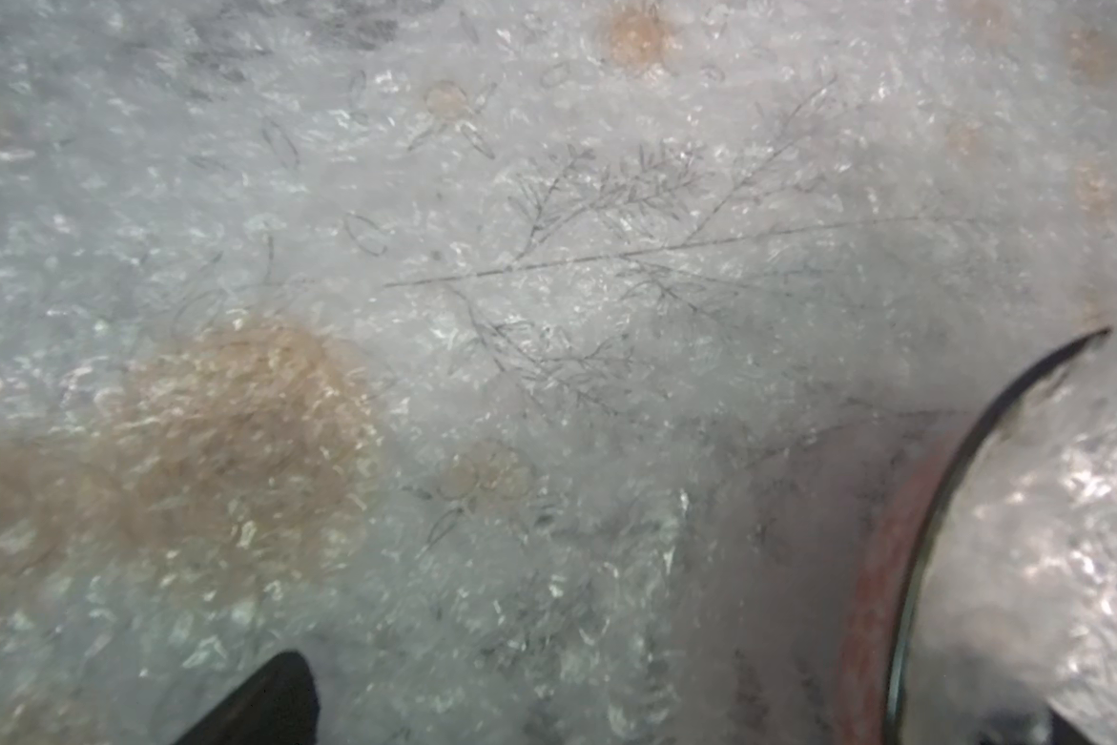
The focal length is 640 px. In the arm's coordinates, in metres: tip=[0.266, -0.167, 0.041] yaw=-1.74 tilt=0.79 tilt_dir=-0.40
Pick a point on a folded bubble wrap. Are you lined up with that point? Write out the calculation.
Folded bubble wrap: pixel (486, 218)
Going straight down, the gripper lands at: (587, 644)
Error right in the image ~ -0.023 m
Error up in the image ~ 0.078 m
Image right, in the arm's axes = (cos(yaw), sin(yaw)) = (cos(-1.74), sin(-1.74)) = (-0.168, -0.986)
Image up, in the arm's axes = (-sin(yaw), cos(yaw)) = (0.986, -0.168)
Move = error right * image right + error up * image up = -0.023 * (-0.168, -0.986) + 0.078 * (0.986, -0.168) = (0.081, 0.010) m
New position = tip + move = (0.266, -0.167) + (0.081, 0.010) = (0.347, -0.157) m
Length of the move = sqrt(0.081**2 + 0.010**2) = 0.082 m
Lined up (within 0.02 m)? 0.082 >= 0.02, so no
